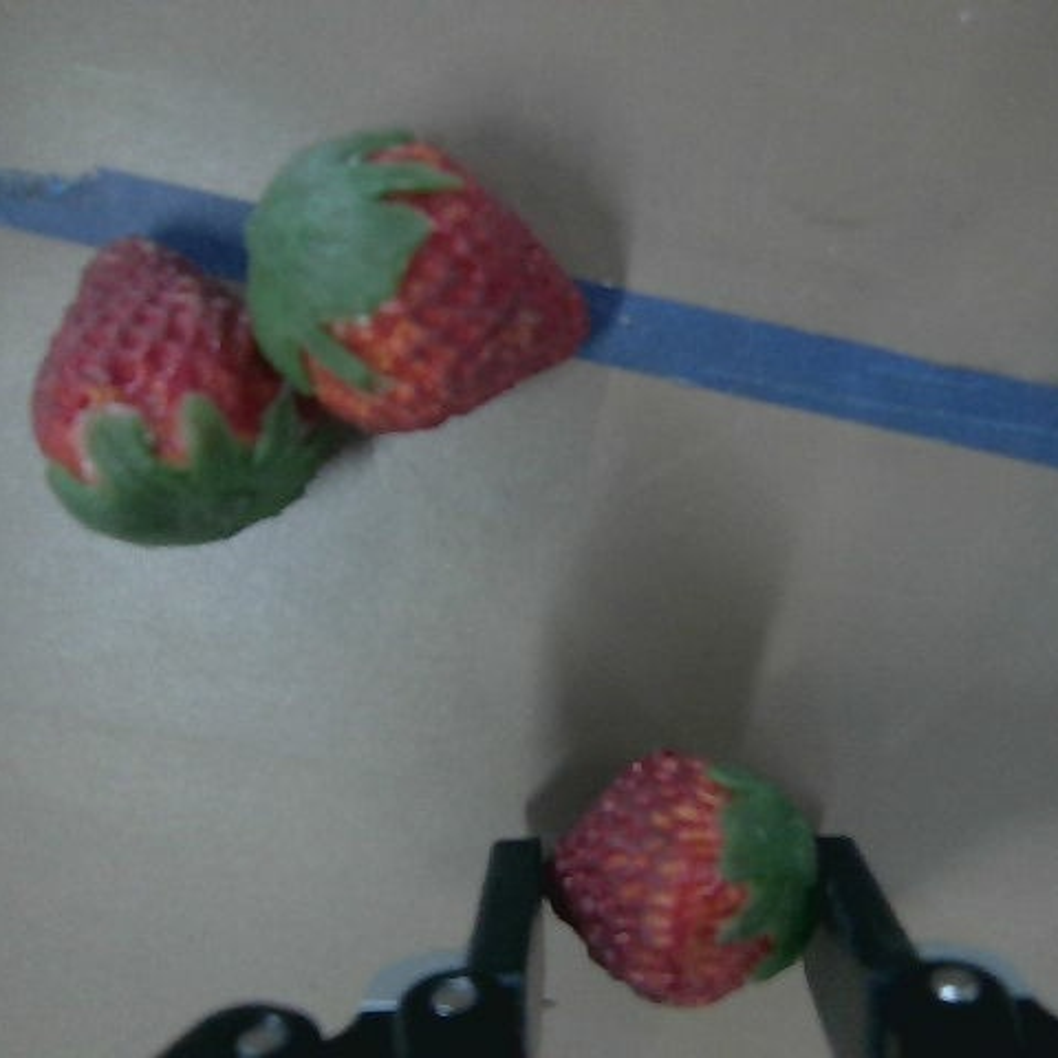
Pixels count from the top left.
The width across the red strawberry at (686, 871) works out to three centimetres.
Relative to the camera, the red strawberry at (686, 871) sits at a depth of thirteen centimetres.
